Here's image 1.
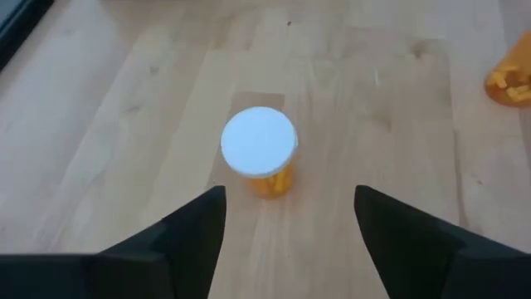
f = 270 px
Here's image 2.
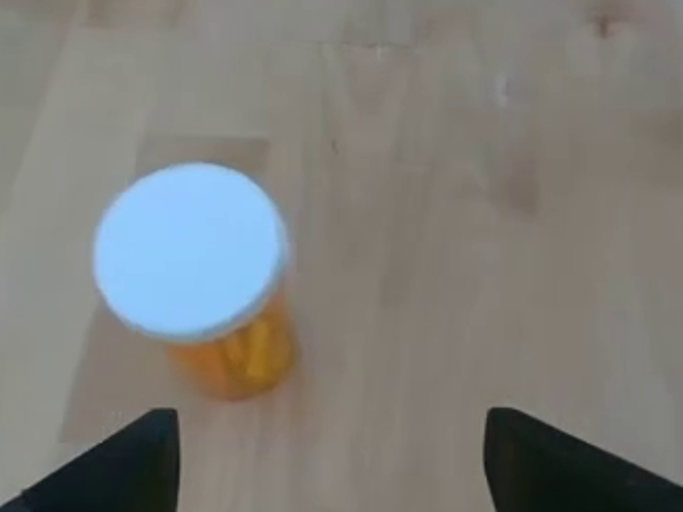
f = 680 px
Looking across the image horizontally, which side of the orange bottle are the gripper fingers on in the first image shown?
left
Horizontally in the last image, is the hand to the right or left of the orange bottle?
right
